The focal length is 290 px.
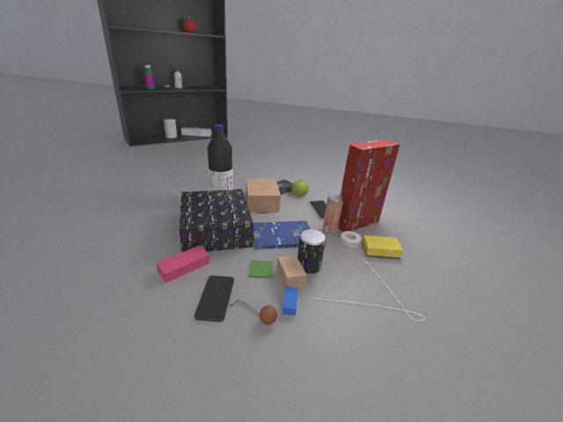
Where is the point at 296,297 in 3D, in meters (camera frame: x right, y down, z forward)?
(0.038, 0.216, 0.733)

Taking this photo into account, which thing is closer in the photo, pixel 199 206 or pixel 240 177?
pixel 199 206

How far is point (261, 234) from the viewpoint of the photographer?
3.213 feet

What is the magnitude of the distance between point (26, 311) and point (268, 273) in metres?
0.57

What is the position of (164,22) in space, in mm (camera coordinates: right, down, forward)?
(-662, -1064, 1653)

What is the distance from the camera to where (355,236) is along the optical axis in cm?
99.6

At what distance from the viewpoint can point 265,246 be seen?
3.046 feet

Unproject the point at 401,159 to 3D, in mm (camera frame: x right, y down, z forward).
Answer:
(747, -320, 1824)

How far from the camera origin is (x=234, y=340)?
64.0 centimetres

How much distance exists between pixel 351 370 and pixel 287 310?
0.19m

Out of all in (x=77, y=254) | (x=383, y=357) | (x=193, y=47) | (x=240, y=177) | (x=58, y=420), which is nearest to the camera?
(x=58, y=420)

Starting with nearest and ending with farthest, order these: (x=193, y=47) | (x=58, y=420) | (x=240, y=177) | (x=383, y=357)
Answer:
(x=58, y=420), (x=383, y=357), (x=240, y=177), (x=193, y=47)

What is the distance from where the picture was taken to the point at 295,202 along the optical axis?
4.014ft

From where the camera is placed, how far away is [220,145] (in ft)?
3.33

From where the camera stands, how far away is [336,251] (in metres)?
0.95

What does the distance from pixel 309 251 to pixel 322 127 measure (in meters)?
1.81

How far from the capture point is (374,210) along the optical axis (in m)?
1.08

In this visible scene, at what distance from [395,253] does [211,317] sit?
58.6cm

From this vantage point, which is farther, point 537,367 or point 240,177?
point 240,177

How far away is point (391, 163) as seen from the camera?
3.287ft

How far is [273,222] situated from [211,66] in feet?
4.47

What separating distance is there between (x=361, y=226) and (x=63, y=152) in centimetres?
154.6

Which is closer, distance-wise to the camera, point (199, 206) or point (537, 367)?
point (537, 367)
